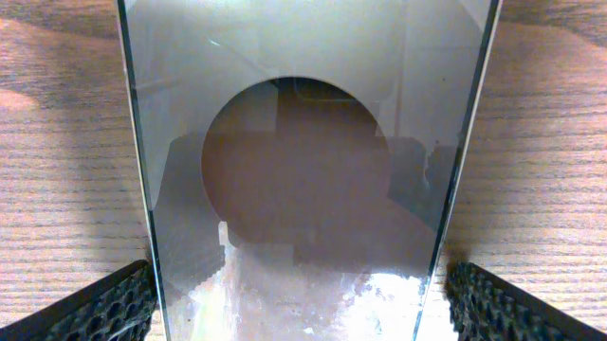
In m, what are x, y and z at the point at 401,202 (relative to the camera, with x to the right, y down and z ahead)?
(0.025, 0.008, 0.081)

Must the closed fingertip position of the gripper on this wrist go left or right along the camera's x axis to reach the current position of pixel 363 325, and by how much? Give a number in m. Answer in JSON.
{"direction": "right", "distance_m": 0.019}

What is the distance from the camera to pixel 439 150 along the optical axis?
0.08 m

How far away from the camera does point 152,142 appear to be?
74mm

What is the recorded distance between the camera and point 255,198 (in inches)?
3.17

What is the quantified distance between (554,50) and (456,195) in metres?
0.04

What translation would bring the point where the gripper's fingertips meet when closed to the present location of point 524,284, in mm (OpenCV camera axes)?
(70, 2, 1)

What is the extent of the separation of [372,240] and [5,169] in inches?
4.10

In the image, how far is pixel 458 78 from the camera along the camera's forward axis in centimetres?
6.9

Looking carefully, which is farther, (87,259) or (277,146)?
(87,259)

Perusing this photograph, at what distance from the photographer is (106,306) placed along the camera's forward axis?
0.08 meters

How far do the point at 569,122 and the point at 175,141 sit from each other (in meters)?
0.10

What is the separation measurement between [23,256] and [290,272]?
3.34 inches

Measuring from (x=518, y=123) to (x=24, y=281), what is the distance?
0.510 ft

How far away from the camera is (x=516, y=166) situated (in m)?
0.08

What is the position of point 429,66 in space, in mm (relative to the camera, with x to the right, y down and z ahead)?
(27, -23, 68)

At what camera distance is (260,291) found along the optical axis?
9.1 cm

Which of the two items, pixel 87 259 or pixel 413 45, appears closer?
pixel 413 45

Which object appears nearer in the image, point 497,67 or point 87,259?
point 497,67

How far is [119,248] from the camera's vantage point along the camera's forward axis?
9.4cm

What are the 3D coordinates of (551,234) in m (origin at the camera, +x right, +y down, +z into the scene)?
(0.072, 0.019, 0.089)

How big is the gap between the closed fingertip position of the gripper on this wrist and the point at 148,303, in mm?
49

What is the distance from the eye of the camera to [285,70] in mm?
68

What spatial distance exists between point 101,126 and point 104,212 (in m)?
0.03
